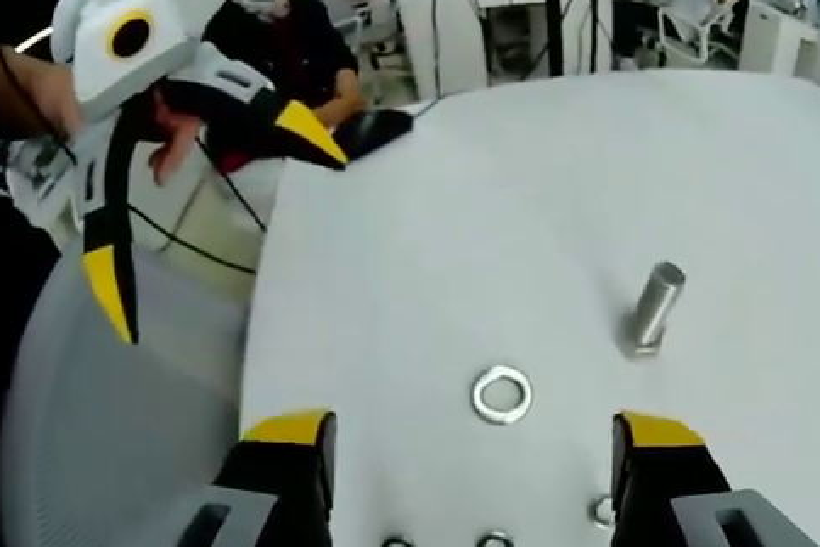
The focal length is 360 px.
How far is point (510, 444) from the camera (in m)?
0.176
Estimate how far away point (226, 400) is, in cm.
21.0
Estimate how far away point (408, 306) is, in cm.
24.5
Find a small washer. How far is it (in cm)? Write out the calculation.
Pixel: (499, 372)
Edge pixels: (472, 394), (532, 394)
Apparent span = 532 - 472 = 60 px
Physical span: about 3.4 cm
Distance from the camera = focal length * physical span / apparent span = 360 * 3.4 / 60 = 20.4 cm
